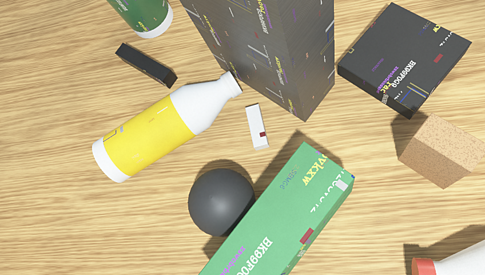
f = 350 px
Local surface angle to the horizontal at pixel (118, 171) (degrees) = 63
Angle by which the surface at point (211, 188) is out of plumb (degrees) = 77
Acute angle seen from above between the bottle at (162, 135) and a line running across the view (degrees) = 29
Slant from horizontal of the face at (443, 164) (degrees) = 90
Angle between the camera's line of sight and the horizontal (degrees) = 67
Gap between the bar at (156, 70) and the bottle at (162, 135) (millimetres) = 34
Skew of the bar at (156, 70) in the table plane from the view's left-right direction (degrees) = 35
